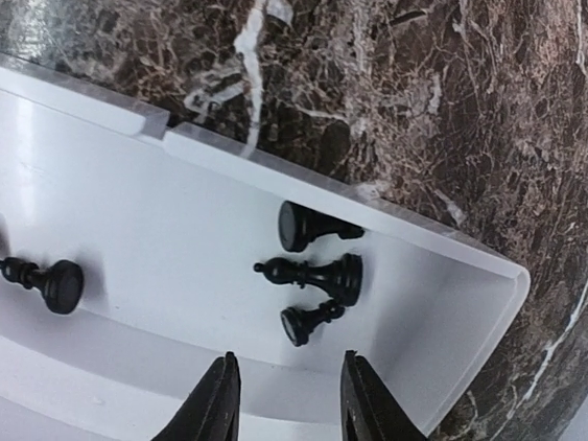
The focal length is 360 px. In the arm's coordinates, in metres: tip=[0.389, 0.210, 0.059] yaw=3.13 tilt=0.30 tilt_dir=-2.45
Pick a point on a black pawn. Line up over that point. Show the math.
Black pawn: pixel (338, 278)
Spot straight below the gripper: (266, 302)
Error right in the image ≈ 0.024 m
Error up in the image ≈ 0.014 m
Image right, in the arm's axes = (cos(yaw), sin(yaw)) = (cos(3.13), sin(3.13)) = (-1.000, 0.012)
Image up, in the arm's axes = (-sin(yaw), cos(yaw)) = (-0.012, -1.000)
Move = error right × image right + error up × image up = 0.024 × (-1.000, 0.012) + 0.014 × (-0.012, -1.000) = (-0.024, -0.014) m
New position = tip + move = (0.389, 0.210) + (-0.024, -0.014) = (0.365, 0.196) m
Distance to move = √((-0.024)² + (-0.014)²) = 0.028 m
Lined up to begin with (within 0.02 m)? 0.028 ≥ 0.02, so no
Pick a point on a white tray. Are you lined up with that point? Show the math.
White tray: pixel (79, 173)
Spot straight below the gripper: (266, 302)
Error right in the image ≈ -0.063 m
Error up in the image ≈ 0.052 m
Image right, in the arm's axes = (cos(yaw), sin(yaw)) = (cos(3.13), sin(3.13)) = (-1.000, 0.012)
Image up, in the arm's axes = (-sin(yaw), cos(yaw)) = (-0.012, -1.000)
Move = error right × image right + error up × image up = -0.063 × (-1.000, 0.012) + 0.052 × (-0.012, -1.000) = (0.062, -0.053) m
New position = tip + move = (0.389, 0.210) + (0.062, -0.053) = (0.451, 0.157) m
Distance to move = √(0.062² + (-0.053)²) = 0.082 m
Lined up (within 0.02 m)? 0.082 ≥ 0.02, so no
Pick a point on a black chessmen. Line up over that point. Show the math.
Black chessmen: pixel (61, 283)
Spot straight below the gripper: (266, 302)
Error right in the image ≈ -0.071 m
Error up in the image ≈ 0.019 m
Image right, in the arm's axes = (cos(yaw), sin(yaw)) = (cos(3.13), sin(3.13)) = (-1.000, 0.012)
Image up, in the arm's axes = (-sin(yaw), cos(yaw)) = (-0.012, -1.000)
Move = error right × image right + error up × image up = -0.071 × (-1.000, 0.012) + 0.019 × (-0.012, -1.000) = (0.071, -0.020) m
New position = tip + move = (0.389, 0.210) + (0.071, -0.020) = (0.460, 0.190) m
Distance to move = √(0.071² + (-0.020)²) = 0.074 m
Lined up to begin with (within 0.02 m)? 0.074 ≥ 0.02, so no
